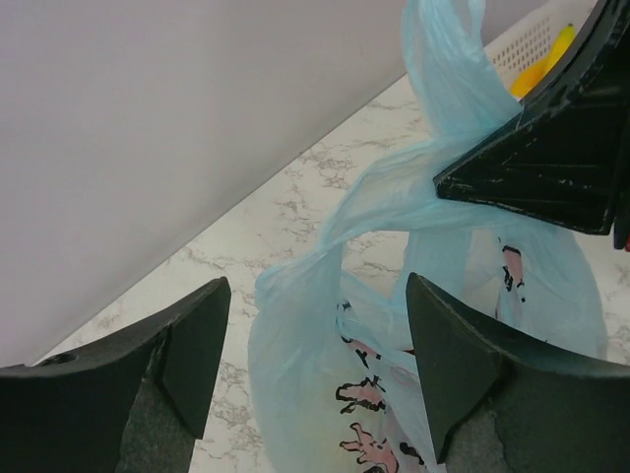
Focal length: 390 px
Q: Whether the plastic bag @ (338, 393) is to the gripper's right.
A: Yes.
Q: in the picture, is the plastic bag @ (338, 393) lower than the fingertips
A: Yes.
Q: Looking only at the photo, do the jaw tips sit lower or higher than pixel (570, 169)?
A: Lower.
